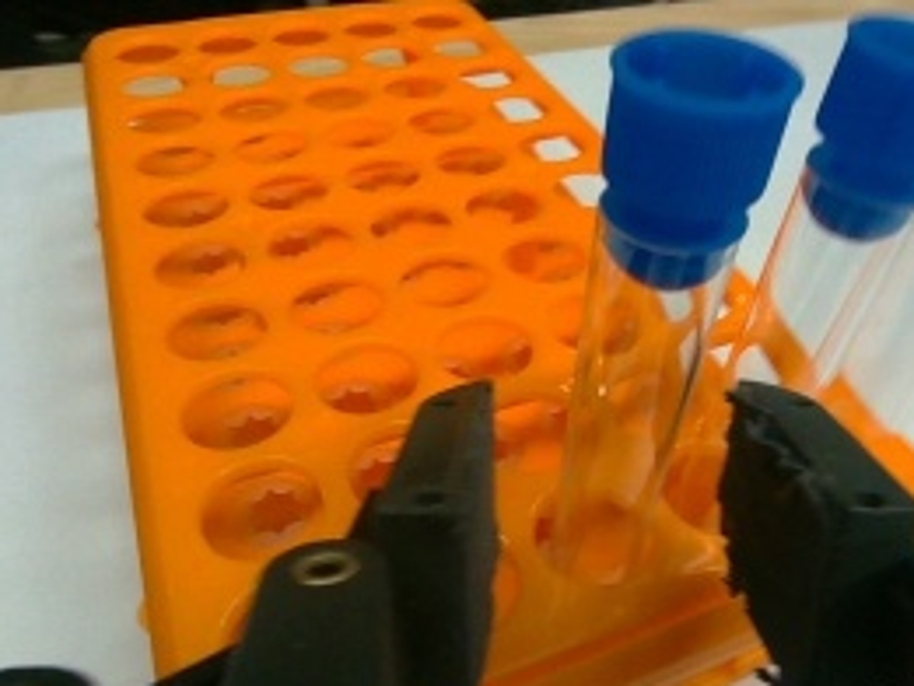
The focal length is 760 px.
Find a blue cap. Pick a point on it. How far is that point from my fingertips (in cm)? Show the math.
Where the fingertips would meet: at (608, 471), depth ≈ 11.4 cm
Blue cap: at (730, 113), depth ≈ 6.0 cm
Ahead = object depth − fingertip depth = 6.0 − 11.4 = -5.4 cm
Right of the fingertips ≈ 0.5 cm
Down from the fingertips ≈ -3.2 cm
Distance = √(ahead² + right² + down²) = √((-5.4)² + 0.5² + (-3.2)²) = 6.3 cm
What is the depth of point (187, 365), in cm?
13.7
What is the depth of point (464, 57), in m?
0.238
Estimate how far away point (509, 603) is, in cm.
10.9
